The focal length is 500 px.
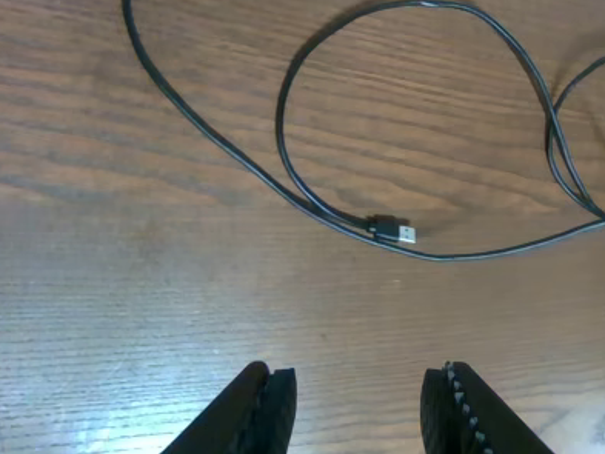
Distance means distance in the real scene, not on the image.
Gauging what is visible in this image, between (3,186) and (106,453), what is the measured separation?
16.2 centimetres

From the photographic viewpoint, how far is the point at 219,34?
0.308 metres

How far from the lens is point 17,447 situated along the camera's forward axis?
0.293 meters

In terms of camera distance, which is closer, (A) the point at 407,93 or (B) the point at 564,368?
(A) the point at 407,93

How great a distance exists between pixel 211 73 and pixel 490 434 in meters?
0.283

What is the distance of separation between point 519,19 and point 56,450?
437 millimetres

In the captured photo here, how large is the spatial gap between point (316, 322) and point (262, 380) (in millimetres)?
259

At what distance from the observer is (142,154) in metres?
0.300

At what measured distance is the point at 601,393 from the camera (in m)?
0.447

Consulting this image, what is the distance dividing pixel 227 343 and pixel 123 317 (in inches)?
2.50

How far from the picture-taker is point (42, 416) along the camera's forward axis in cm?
29.6

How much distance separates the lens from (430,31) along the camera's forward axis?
35.5cm

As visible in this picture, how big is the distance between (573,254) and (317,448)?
272 mm

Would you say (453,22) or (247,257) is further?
(453,22)

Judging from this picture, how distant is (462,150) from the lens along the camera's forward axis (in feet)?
1.223

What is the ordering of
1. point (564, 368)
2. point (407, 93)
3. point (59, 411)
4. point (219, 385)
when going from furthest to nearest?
point (564, 368) → point (407, 93) → point (219, 385) → point (59, 411)

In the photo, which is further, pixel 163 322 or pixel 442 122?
pixel 442 122

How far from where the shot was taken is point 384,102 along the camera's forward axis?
34.8 cm

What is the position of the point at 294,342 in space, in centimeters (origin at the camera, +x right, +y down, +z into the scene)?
(-0.4, 7.7, 34.1)

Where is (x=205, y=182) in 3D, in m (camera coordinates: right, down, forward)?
(-0.058, -0.027, 0.313)

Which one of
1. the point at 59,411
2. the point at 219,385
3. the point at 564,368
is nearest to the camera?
the point at 59,411

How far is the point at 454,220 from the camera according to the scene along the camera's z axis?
14.79 inches

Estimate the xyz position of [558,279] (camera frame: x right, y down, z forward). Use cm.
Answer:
(22.4, 4.6, 41.7)
